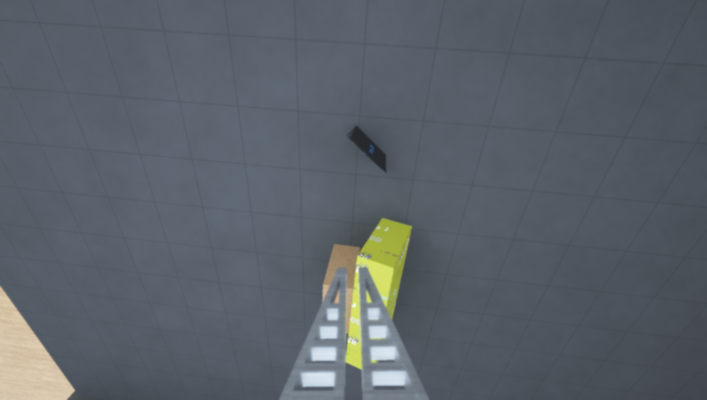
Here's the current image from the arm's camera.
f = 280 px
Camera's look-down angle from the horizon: 62°
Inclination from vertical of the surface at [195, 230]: 90°
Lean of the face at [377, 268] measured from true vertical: 73°
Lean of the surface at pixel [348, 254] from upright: 0°
